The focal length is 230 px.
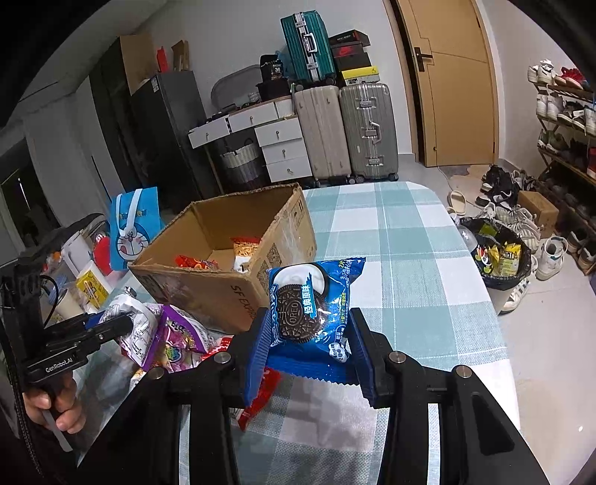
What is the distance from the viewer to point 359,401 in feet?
0.60

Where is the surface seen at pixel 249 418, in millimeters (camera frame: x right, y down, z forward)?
(-56, 150, 171)

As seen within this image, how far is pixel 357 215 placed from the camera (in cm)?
44.4

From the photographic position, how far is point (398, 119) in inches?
83.43

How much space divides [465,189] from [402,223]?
5.715ft

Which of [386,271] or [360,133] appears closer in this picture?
[386,271]

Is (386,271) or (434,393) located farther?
(386,271)

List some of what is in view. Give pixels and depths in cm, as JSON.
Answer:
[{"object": "open cardboard box", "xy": [224, 284], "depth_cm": 19.3}, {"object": "blue Oreo packet", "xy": [311, 295], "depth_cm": 11.6}]

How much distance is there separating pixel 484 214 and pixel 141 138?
3678 millimetres

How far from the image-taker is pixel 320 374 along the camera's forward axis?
0.10 metres

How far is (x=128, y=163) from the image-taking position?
2406 mm

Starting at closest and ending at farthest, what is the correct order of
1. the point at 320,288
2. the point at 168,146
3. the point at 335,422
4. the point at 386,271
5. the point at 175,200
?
1. the point at 320,288
2. the point at 335,422
3. the point at 386,271
4. the point at 168,146
5. the point at 175,200

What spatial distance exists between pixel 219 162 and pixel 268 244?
2566mm

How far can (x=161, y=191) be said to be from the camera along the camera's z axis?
8.512 ft

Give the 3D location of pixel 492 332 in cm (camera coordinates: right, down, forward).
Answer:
(21.0, 8.6, 18.9)

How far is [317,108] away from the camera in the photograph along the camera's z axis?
1550 millimetres

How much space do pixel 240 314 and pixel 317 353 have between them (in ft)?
0.46

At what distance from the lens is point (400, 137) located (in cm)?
224.3
